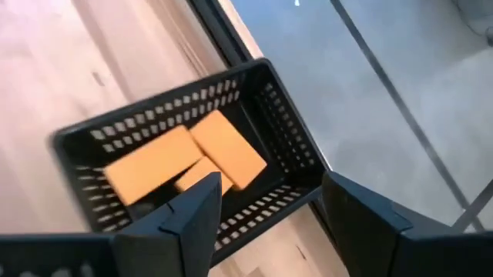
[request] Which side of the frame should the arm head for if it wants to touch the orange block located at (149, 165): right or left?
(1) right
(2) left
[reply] (2) left
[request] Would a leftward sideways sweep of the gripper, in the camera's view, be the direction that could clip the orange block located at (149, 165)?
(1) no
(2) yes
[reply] (2) yes
